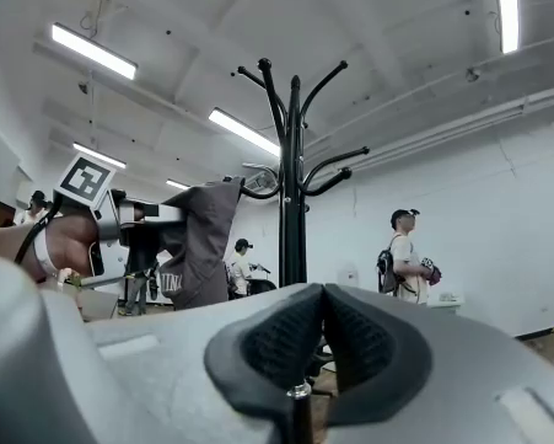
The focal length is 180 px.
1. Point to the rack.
x=292, y=192
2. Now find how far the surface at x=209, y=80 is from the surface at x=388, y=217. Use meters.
3.6 metres
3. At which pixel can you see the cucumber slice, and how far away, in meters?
I can't answer that: there isn't a cucumber slice in the photo.
